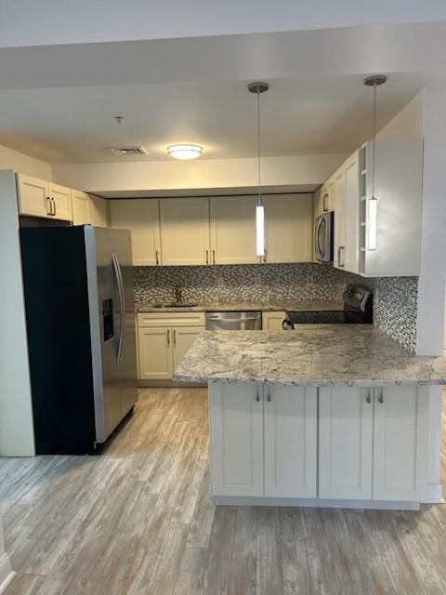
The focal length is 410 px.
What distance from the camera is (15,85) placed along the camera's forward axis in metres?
1.81

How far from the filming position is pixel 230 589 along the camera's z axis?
6.08ft

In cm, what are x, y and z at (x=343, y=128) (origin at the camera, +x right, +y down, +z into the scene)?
(92, -128, 310)

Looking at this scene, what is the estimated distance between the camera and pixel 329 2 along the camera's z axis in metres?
1.36

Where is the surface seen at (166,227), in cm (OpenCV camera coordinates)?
(-65, -81, 471)

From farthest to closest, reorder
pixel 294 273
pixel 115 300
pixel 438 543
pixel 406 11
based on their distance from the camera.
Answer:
pixel 294 273
pixel 115 300
pixel 438 543
pixel 406 11

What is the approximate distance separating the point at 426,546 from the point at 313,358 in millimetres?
1095

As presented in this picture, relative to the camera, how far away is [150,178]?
411cm

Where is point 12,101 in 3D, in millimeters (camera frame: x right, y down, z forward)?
(-1258, -1169, 2438)

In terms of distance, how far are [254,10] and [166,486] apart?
2631mm

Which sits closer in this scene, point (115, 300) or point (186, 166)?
point (115, 300)

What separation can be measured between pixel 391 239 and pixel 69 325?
2333 millimetres

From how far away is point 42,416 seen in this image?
3.16 m

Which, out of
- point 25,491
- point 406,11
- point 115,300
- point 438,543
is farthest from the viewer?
point 115,300

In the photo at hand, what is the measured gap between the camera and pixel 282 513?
2.40 metres

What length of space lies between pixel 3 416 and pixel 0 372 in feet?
1.15

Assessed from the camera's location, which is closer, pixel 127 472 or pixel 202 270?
pixel 127 472

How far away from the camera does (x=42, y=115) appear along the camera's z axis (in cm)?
269

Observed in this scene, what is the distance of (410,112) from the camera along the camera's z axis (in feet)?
8.21

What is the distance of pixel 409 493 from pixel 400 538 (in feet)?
0.83

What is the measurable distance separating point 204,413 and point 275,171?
96.8 inches

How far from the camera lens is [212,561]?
2.03m
